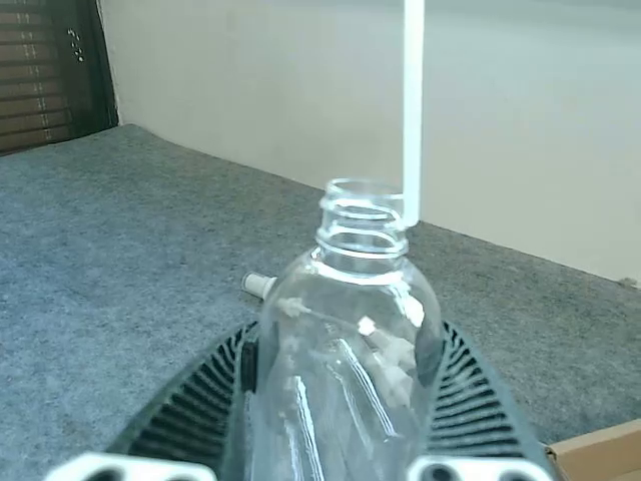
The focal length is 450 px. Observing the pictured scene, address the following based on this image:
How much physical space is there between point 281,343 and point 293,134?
47.9 cm

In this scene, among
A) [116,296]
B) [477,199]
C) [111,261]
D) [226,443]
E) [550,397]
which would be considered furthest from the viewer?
[477,199]

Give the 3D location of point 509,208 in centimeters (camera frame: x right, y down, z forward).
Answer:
(17.7, -3.2, 45.1)

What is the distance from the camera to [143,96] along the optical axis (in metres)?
0.685

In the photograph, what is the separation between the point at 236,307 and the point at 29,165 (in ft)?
1.343

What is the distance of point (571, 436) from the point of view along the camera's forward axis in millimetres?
275

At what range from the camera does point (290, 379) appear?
0.106 m

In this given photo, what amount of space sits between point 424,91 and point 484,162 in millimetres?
93

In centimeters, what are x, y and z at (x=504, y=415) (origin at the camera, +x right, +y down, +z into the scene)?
(3.3, 3.4, 8.8)

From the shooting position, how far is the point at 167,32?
60.7cm

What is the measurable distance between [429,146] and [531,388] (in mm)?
259

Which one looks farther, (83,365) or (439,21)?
(439,21)

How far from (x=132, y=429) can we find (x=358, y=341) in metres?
0.048

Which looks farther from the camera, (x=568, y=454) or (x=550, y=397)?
(x=550, y=397)

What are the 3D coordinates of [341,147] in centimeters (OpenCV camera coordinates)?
(1.1, -10.9, 52.9)

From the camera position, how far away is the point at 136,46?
65.0cm

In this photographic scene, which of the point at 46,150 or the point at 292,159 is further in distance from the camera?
the point at 46,150

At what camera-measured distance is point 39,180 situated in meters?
0.543

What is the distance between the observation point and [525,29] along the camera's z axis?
38.4 cm

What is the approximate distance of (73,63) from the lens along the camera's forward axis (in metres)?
0.658

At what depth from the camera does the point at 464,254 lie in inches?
17.69

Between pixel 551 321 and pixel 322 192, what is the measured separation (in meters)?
0.296

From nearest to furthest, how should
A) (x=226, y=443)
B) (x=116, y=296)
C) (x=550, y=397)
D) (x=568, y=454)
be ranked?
(x=226, y=443) → (x=568, y=454) → (x=550, y=397) → (x=116, y=296)
